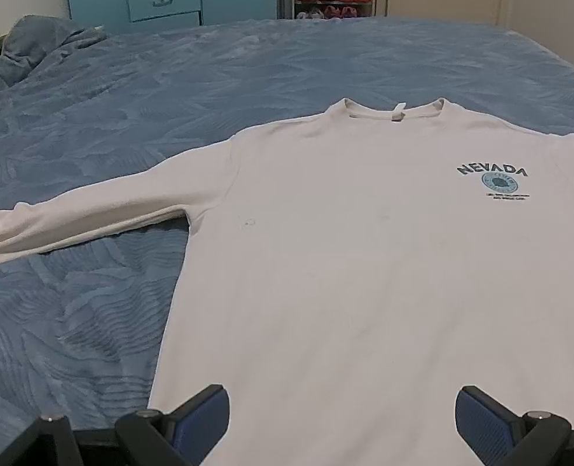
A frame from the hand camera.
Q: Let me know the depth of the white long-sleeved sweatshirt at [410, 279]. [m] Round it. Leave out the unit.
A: 0.37
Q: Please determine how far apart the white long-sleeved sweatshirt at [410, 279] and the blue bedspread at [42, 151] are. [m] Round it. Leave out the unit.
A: 0.66
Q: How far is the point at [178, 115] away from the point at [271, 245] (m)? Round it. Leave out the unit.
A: 0.43
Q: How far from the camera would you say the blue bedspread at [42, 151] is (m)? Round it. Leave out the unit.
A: 0.68
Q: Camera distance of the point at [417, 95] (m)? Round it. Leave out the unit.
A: 0.73
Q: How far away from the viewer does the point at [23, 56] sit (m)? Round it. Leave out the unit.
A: 1.06
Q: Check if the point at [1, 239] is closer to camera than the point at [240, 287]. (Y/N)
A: N
